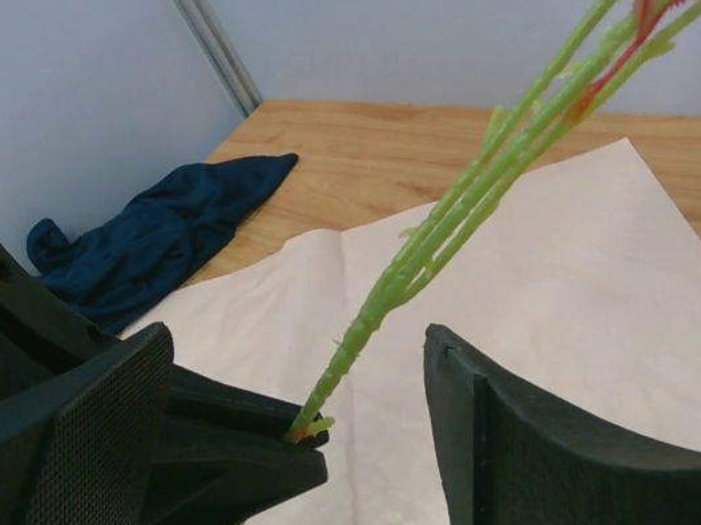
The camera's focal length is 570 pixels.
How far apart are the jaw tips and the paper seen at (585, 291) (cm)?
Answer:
roughly 33.5 centimeters
